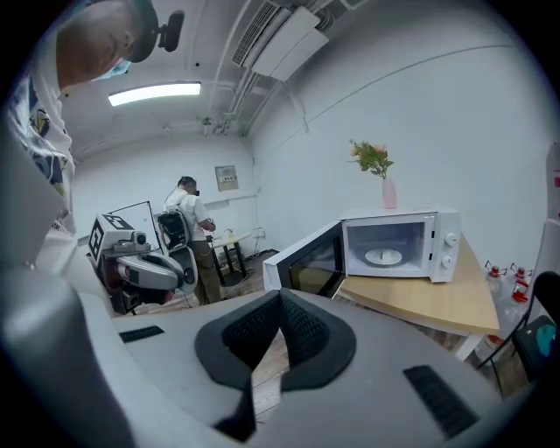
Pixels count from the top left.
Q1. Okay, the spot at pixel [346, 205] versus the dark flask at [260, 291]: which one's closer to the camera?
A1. I can't answer that: there isn't a dark flask in the photo.

Q2. Which is nearer in depth, the spot at pixel [182, 168] or the person at [194, 228]?
A2. Should be the person at [194, 228].

Q3. quick q: the spot at pixel [225, 153] farther from cam than the spot at pixel [342, 188]?
A3. Yes.

